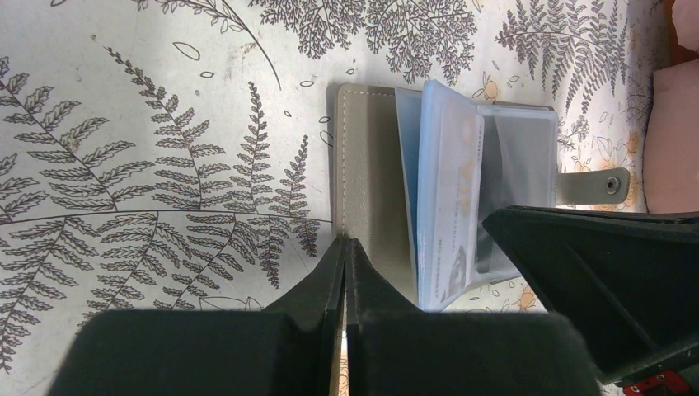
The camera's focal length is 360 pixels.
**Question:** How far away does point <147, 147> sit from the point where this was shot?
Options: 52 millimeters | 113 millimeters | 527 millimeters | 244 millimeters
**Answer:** 113 millimeters

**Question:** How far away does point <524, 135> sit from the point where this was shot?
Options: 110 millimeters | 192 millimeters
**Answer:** 192 millimeters

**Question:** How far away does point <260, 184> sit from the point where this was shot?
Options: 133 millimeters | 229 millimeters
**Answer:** 133 millimeters

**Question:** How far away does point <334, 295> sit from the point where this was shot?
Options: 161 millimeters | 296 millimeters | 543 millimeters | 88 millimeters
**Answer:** 88 millimeters

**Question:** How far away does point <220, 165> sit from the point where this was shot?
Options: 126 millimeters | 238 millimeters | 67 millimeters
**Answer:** 126 millimeters

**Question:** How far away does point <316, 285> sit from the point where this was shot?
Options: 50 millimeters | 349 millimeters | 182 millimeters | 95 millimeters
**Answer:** 95 millimeters

